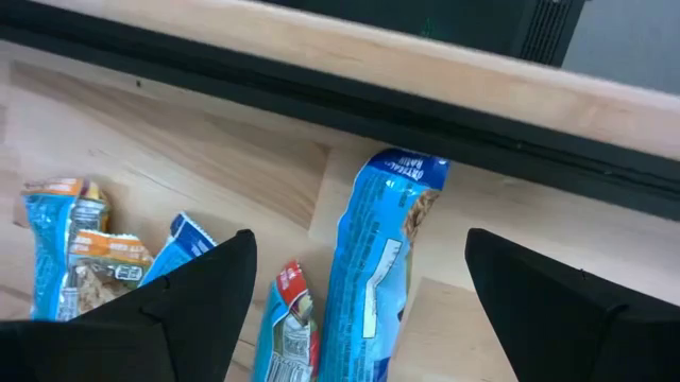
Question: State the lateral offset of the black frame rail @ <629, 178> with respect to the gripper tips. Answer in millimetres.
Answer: 93 mm to the right

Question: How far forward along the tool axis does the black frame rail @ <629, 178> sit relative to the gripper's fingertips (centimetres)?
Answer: 2.0 cm

